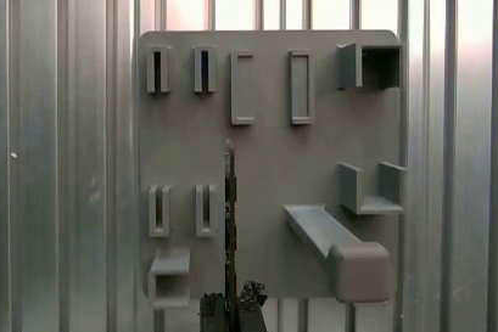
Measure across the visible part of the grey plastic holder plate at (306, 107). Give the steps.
True size ~ 21.4 cm
Edges: (268, 32), (274, 296)
Apparent size = sqrt((274 - 268)**2 + (296 - 32)**2) = 264 px
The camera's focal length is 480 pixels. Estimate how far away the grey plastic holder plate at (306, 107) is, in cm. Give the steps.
Depth = focal length * true size / apparent size = 480 * 21.4 / 264 = 38.9 cm
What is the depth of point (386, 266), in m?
0.251
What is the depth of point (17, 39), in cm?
39.3
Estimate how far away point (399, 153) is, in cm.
39.1
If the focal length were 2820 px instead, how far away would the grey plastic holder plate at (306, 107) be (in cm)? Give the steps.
Depth = focal length * true size / apparent size = 2820 * 21.4 / 264 = 228.6 cm
